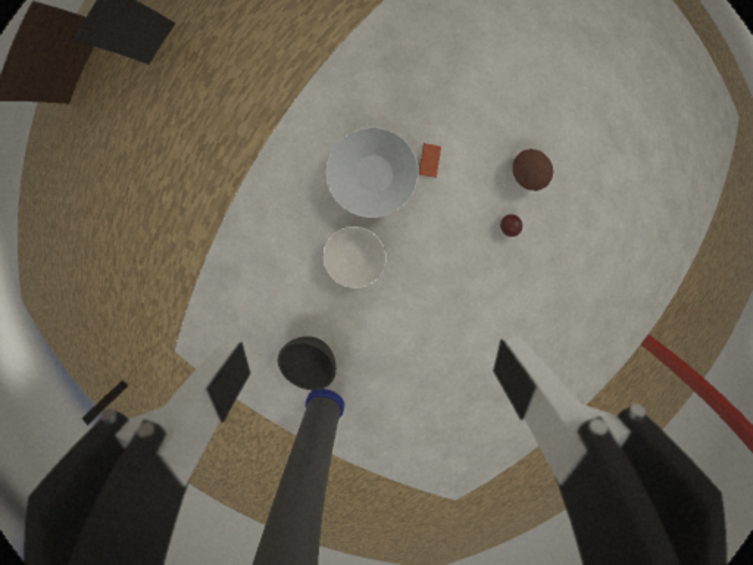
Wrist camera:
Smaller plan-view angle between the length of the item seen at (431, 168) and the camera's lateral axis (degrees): 82
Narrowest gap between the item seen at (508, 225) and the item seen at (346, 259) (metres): 0.201
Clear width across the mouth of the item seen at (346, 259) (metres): 0.097
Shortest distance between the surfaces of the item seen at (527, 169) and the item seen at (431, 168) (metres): 0.122
